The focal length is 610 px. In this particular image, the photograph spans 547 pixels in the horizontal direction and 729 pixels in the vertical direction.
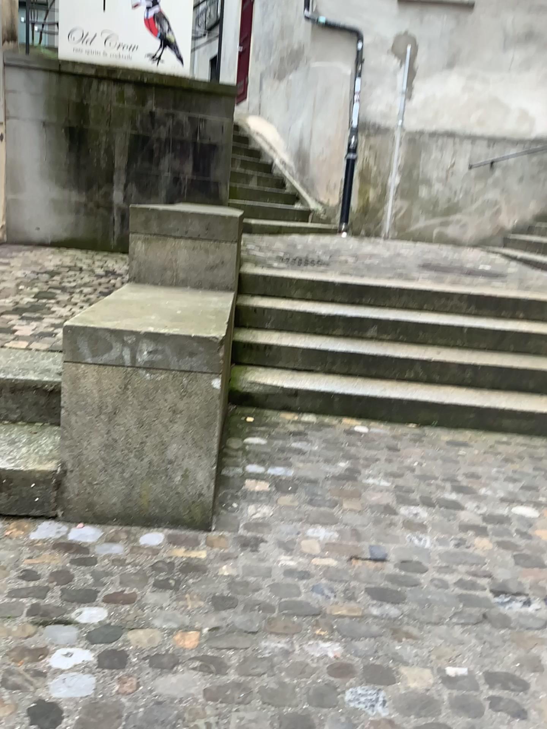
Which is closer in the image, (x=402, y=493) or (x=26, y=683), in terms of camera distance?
(x=26, y=683)

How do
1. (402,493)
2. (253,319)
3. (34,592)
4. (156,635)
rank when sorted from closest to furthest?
(156,635), (34,592), (402,493), (253,319)

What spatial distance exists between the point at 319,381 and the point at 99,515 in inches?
62.5

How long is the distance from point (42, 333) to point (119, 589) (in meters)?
1.47

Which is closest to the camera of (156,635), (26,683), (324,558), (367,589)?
(26,683)

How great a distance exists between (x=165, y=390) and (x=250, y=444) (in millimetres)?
869

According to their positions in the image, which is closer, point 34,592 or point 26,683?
point 26,683

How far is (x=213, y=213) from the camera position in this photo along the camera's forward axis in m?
2.79

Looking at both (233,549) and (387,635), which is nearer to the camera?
(387,635)

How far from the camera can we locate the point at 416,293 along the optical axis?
12.9 feet

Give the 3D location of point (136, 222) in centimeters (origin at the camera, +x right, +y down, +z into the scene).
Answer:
(-62, -62, 279)

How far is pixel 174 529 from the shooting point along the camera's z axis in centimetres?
196

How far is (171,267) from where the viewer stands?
9.05ft

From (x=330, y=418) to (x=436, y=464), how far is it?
2.04ft

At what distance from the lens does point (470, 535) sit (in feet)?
6.87

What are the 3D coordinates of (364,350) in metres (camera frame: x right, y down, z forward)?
(0.53, -0.04, 3.50)

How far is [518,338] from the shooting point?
11.9 ft

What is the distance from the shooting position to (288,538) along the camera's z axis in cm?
199

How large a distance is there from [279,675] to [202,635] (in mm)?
225

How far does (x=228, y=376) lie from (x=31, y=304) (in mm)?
1111

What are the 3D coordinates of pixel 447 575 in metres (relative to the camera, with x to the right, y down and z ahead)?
(0.54, 0.67, 1.85)

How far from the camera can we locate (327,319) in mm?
3691

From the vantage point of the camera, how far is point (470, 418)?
3.17 metres
